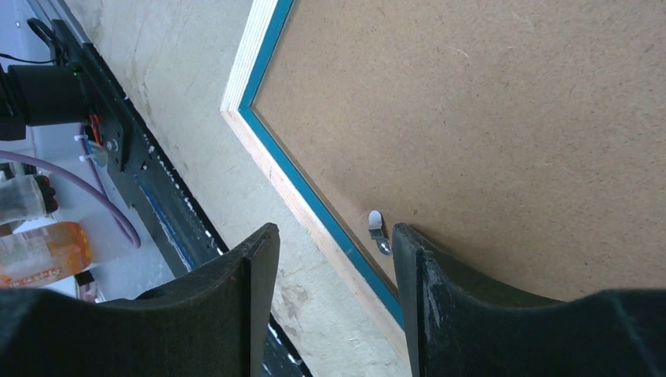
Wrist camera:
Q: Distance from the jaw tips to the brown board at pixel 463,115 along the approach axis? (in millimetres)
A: about 16 millimeters
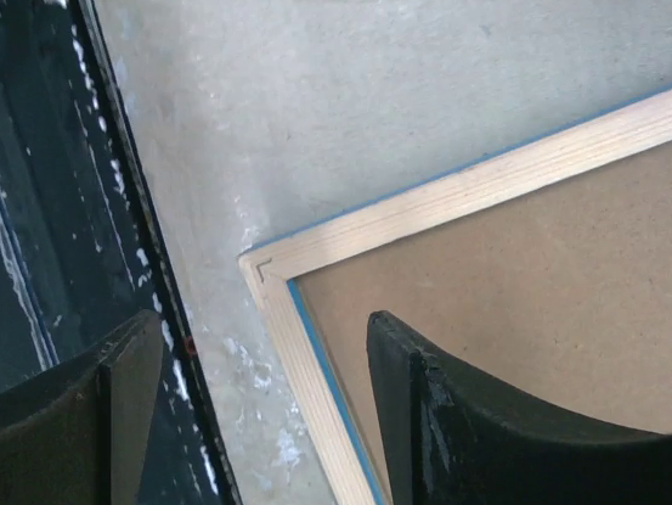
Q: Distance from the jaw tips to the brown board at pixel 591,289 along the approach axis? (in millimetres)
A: about 26 millimeters
